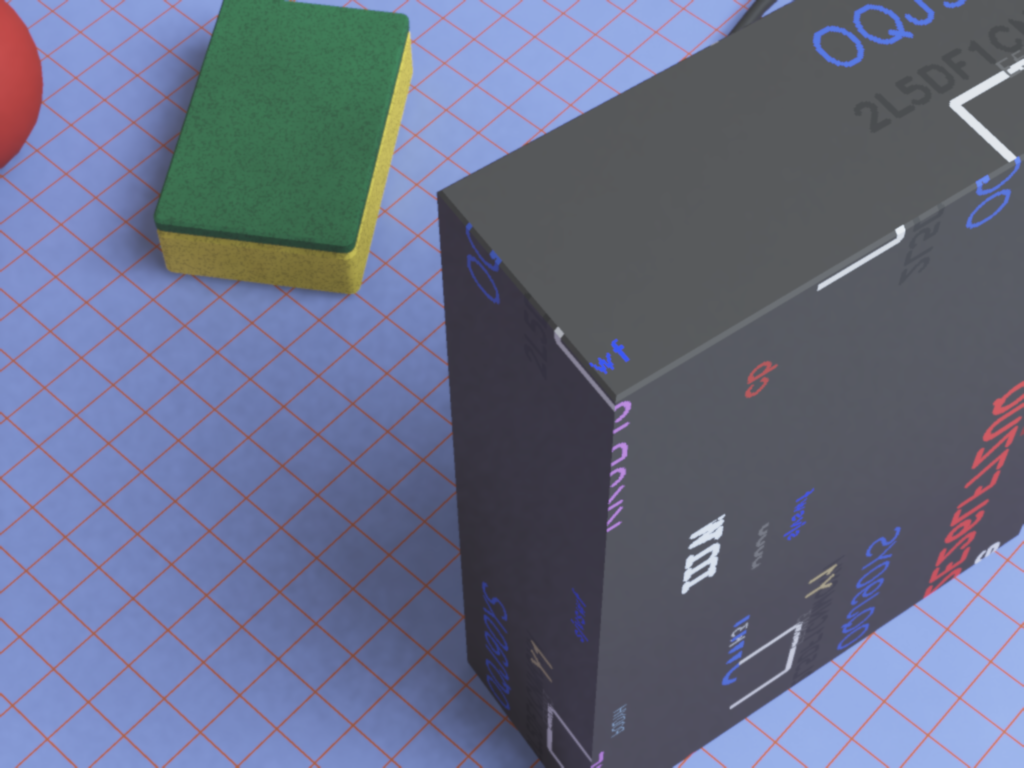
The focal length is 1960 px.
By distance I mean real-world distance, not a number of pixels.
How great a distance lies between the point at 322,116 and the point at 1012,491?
248 mm

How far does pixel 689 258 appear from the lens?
1.212 feet

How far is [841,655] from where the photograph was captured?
56.1 centimetres

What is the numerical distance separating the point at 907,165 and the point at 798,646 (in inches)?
7.35

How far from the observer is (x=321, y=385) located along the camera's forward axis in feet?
2.008

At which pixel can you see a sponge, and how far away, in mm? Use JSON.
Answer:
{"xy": [287, 145], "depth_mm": 628}

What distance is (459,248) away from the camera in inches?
15.13

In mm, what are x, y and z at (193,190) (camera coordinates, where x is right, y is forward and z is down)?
(-100, 618, -61)

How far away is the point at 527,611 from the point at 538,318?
130 mm

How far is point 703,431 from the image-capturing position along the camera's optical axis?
386 mm

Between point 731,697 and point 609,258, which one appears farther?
point 731,697

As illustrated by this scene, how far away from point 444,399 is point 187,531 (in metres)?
0.089

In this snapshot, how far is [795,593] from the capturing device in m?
0.495

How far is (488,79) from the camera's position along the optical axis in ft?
2.231

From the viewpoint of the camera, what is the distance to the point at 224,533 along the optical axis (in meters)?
0.584

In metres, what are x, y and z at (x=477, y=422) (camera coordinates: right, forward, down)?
(-0.008, 0.433, 0.009)

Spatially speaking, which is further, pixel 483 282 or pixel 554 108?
pixel 554 108
